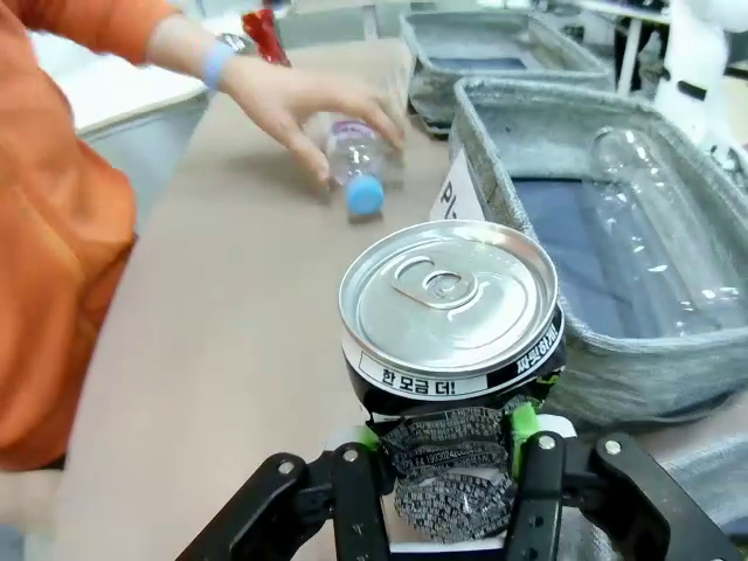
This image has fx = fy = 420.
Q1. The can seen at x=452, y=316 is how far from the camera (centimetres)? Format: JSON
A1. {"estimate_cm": 10.5}

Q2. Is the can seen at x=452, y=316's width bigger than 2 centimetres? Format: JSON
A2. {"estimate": true}

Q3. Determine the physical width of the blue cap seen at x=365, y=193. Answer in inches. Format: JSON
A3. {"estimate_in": 1.3}

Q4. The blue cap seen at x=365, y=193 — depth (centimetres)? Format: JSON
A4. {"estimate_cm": 35.0}

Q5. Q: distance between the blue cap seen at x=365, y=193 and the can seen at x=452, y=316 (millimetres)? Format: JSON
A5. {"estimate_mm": 261}

